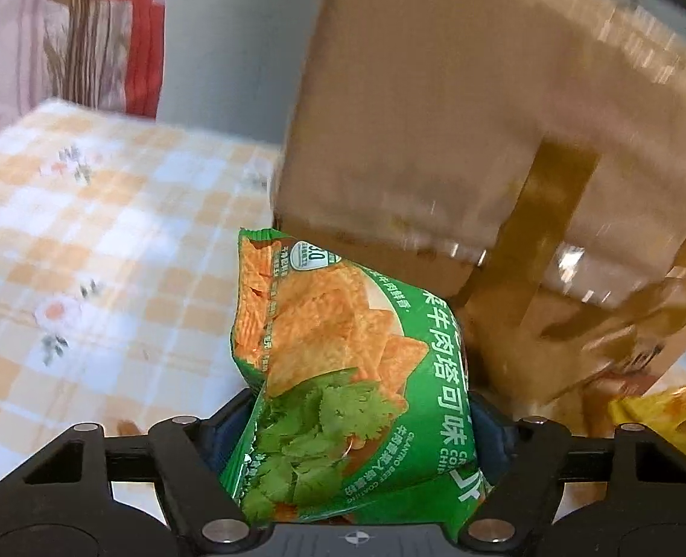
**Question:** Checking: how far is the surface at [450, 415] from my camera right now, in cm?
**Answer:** Depth: 12.0 cm.

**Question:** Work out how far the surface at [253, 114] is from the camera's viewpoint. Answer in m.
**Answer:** Roughly 1.280 m from the viewpoint.

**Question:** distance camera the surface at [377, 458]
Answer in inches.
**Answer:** 4.4 in or so.

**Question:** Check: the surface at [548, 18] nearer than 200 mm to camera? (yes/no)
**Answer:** Yes

